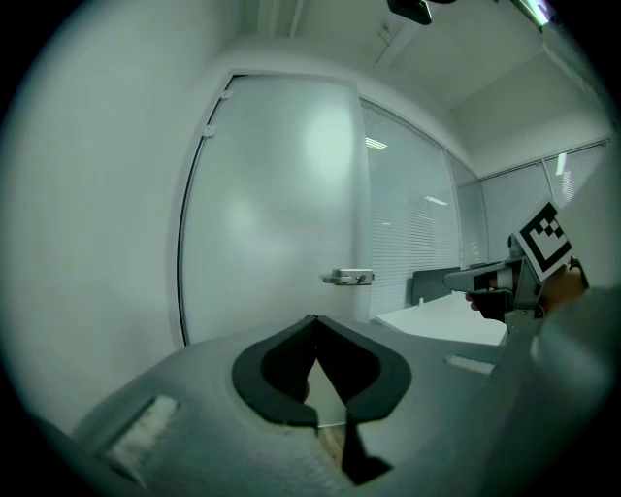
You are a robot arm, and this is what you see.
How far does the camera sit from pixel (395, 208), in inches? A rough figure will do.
33in

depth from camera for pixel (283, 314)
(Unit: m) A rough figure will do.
0.64m

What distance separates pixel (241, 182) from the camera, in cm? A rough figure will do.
61cm

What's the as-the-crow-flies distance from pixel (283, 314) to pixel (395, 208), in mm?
889mm

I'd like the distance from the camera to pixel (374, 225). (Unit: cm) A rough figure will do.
79cm

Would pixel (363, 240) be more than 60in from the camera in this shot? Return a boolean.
false

